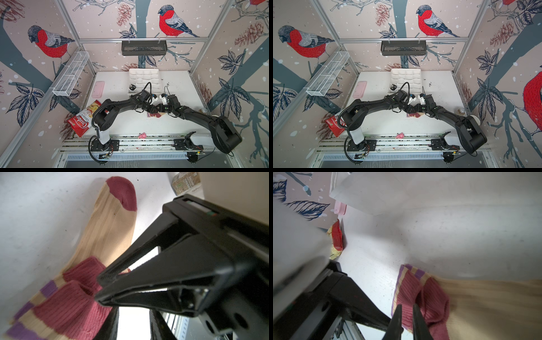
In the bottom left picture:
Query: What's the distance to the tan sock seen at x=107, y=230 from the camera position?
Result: Around 156 mm.
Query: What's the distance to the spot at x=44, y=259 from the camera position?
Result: Around 105 mm.
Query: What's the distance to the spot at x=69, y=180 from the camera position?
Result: Around 123 mm.
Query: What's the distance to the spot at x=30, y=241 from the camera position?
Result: Around 98 mm.
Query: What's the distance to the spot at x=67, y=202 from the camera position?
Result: Around 121 mm.
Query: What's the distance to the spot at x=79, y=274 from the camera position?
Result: Around 110 mm.
